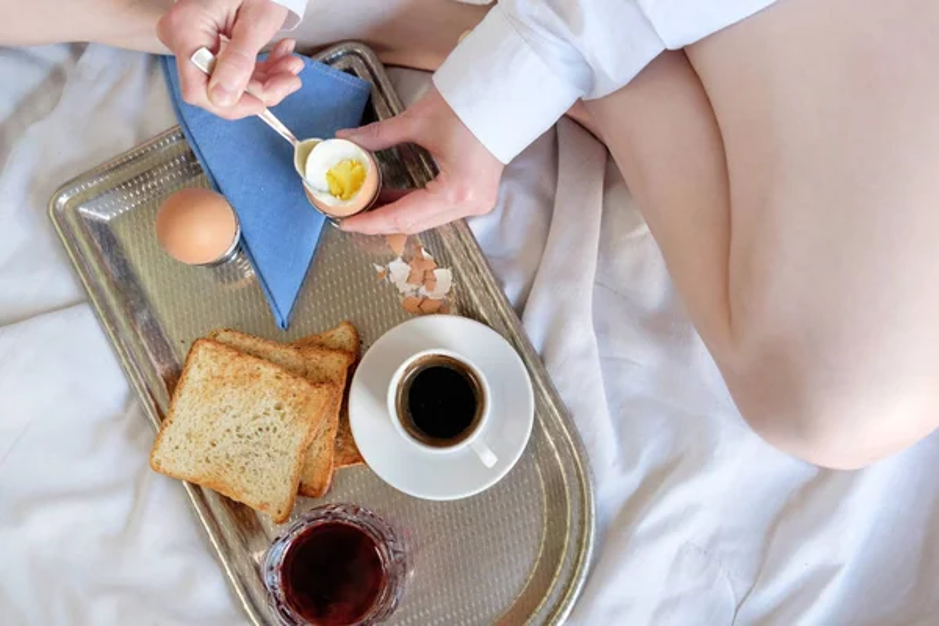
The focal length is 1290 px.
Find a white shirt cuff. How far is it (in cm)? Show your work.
Location: (503, 88)
Opposite edges: (467, 36), (537, 136)
Span in the image = √((537 - 467)² + (136 - 36)²) = 122 px
Real span ≈ 7.3 cm
Depth = focal length · real span / span in the image = 1290 · 7.3 / 122 = 77.2 cm
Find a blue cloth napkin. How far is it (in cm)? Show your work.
Location: (273, 172)
Opposite edges: (279, 323), (304, 60)
Span in the image = √((304 - 279)² + (323 - 60)²) = 264 px
Real span ≈ 16.9 cm
Depth = focal length · real span / span in the image = 1290 · 16.9 / 264 = 82.6 cm
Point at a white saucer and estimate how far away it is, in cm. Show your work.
Location: (407, 453)
Opposite edges: (366, 462), (517, 354)
Span in the image = √((517 - 366)² + (462 - 354)²) = 186 px
Real span ≈ 11.5 cm
Depth = focal length · real span / span in the image = 1290 · 11.5 / 186 = 79.8 cm
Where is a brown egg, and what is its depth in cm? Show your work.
Location: (196, 226)
Opposite edges: (157, 218), (238, 235)
Span in the image = √((238 - 157)² + (235 - 218)²) = 83 px
Real span ≈ 5.2 cm
Depth = focal length · real span / span in the image = 1290 · 5.2 / 83 = 80.8 cm
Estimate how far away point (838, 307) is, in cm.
68.9
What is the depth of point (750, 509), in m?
0.824
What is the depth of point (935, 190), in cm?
67.5
